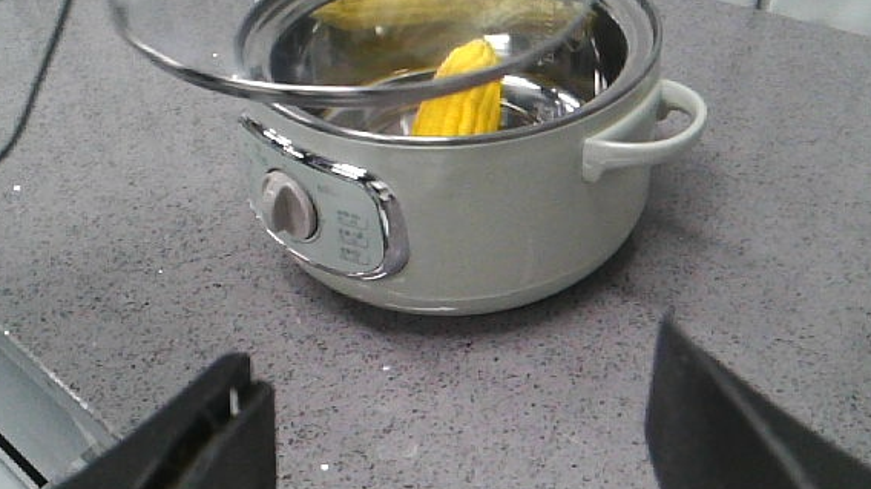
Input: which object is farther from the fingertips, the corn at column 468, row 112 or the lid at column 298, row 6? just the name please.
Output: The lid
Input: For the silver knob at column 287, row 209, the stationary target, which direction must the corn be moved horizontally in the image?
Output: Left
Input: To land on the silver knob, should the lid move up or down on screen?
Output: Down
